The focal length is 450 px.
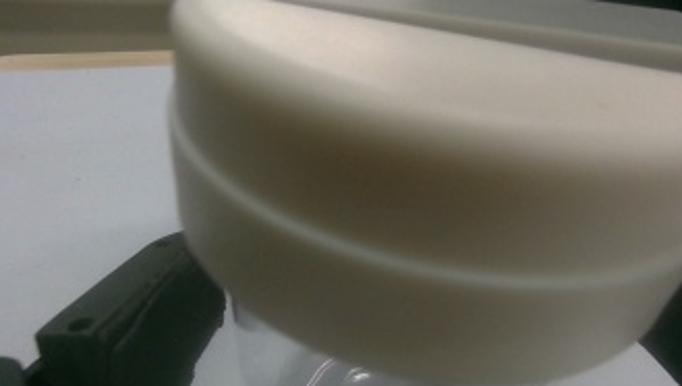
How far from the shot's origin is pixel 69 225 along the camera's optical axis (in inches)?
7.57

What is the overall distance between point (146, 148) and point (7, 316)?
0.112 meters

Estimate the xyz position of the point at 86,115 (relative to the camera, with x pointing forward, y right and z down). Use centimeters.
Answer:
(26.8, -14.5, -4.4)

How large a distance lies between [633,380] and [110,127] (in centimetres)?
27.5

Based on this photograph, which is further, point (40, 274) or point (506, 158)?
point (40, 274)

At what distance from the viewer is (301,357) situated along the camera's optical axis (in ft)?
0.456

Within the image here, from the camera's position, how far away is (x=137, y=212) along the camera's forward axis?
7.95 inches

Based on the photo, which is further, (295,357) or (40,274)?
(40,274)

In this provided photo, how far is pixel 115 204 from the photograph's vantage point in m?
0.205

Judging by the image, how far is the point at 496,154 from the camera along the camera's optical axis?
50 mm

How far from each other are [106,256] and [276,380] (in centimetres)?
9.0

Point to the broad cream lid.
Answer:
[457, 206]

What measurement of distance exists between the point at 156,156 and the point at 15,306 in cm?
10.1

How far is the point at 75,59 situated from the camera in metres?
0.389

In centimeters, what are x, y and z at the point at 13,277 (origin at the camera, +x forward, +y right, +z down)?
(16.8, -11.7, 3.0)

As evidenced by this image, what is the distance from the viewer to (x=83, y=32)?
123.2cm

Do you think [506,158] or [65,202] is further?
[65,202]

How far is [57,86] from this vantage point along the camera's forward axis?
296mm
